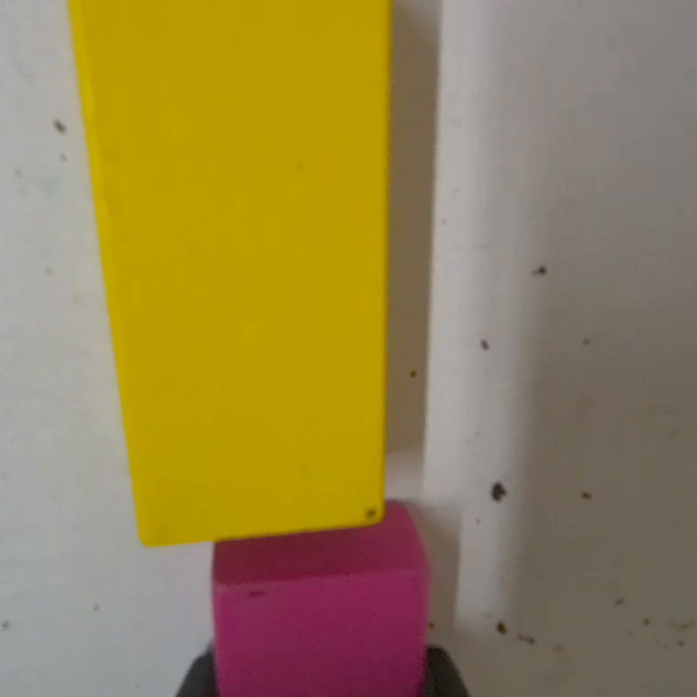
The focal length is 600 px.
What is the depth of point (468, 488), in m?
0.098
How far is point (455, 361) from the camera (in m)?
0.090
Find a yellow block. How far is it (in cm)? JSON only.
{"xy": [232, 23], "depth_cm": 5.8}
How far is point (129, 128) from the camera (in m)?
0.060
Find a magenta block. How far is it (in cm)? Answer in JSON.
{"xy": [322, 596], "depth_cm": 8.0}
